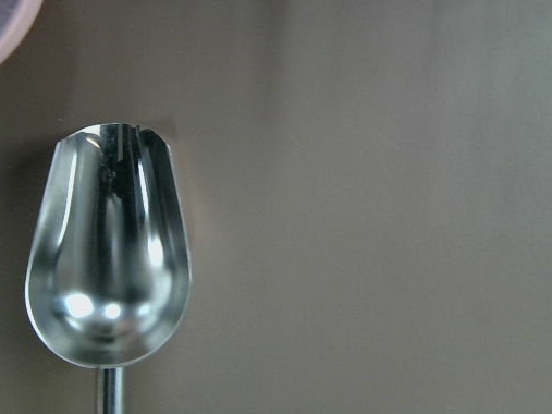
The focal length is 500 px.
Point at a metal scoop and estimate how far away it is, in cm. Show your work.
Position in the image: (109, 264)
Edges: (90, 367), (140, 128)
Span in pixels = √((140 - 90)² + (367 - 128)²) = 244 px
Real span ≈ 14.6 cm
Depth = focal length · real span / span in pixels = 500 · 14.6 / 244 = 29.9 cm
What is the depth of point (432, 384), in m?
0.367
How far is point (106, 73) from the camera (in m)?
0.328
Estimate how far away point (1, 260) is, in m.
0.329
